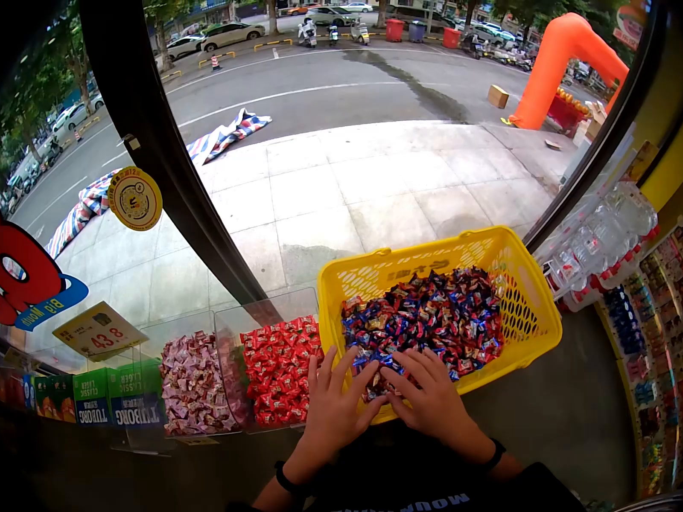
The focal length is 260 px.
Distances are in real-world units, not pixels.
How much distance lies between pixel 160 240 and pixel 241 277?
210.8cm

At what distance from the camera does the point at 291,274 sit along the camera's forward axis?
6.115 feet

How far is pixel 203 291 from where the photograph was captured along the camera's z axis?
5.992 ft

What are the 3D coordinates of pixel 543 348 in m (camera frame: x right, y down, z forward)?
(0.407, 0.186, 0.390)

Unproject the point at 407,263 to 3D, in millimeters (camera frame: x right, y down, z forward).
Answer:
(139, 16, 544)

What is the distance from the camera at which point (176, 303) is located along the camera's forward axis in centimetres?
169.4

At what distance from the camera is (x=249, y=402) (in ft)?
1.811

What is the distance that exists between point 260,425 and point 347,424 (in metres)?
0.348

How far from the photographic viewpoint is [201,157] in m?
3.326

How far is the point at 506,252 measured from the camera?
54.9 centimetres

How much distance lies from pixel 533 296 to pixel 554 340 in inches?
4.77

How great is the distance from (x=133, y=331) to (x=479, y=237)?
3.065 ft

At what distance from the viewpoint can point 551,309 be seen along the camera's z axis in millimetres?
422

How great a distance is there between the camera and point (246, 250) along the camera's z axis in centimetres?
201.8

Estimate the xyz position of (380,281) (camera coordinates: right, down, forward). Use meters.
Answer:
(0.088, 0.057, 0.584)

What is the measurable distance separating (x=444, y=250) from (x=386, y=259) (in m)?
0.141

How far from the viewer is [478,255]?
1.958ft

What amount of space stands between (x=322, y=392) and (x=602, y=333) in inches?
122.12
